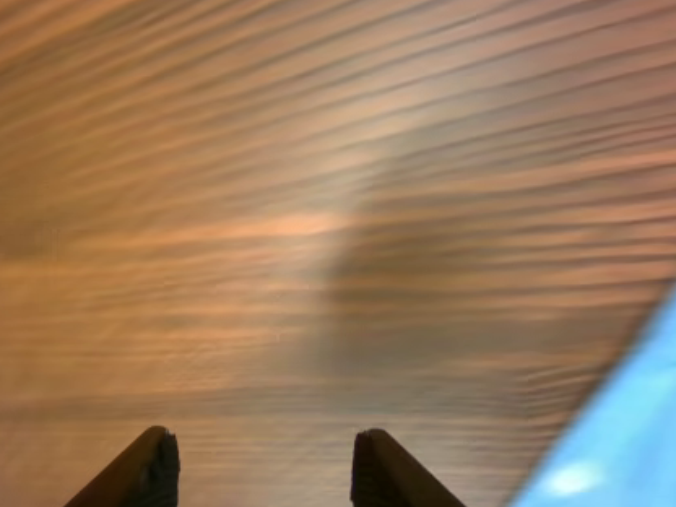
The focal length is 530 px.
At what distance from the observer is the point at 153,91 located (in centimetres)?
21.0

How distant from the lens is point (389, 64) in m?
0.200

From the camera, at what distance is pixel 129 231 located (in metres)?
0.217

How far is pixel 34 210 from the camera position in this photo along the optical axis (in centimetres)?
22.0

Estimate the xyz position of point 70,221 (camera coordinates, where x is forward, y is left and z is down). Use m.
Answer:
(0.219, 0.118, -0.014)

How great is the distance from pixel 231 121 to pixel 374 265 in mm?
81

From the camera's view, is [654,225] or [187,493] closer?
[654,225]

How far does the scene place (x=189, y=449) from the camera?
224 millimetres

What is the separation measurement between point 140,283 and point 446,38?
15.4 centimetres

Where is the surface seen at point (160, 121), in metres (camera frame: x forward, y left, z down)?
(0.211, 0.074, -0.055)

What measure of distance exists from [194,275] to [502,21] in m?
0.150

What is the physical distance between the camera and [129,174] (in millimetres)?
214

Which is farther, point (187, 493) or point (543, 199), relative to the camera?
point (187, 493)

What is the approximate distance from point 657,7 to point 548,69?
3.7cm

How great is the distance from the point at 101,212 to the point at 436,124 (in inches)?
5.57

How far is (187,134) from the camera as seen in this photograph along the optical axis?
0.690 feet

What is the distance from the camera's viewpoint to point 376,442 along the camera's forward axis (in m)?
0.086

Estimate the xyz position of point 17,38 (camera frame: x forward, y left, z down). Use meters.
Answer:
(0.213, 0.140, -0.094)

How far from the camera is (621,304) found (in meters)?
0.201

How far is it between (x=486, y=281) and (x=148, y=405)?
15.1 cm
